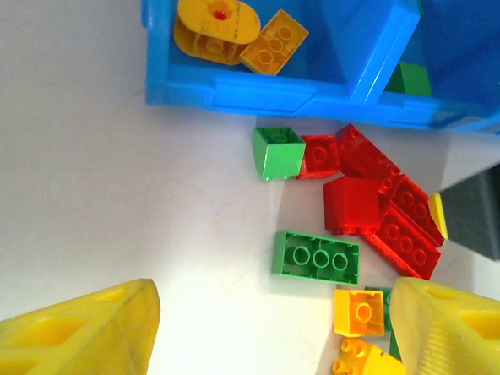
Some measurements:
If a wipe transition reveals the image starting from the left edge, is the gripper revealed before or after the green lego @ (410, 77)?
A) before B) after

A

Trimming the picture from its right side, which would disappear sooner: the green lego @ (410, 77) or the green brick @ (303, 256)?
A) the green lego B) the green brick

A

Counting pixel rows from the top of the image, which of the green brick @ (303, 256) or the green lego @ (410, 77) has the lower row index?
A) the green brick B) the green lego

B

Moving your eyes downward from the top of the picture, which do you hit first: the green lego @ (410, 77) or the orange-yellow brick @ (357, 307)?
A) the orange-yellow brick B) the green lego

B

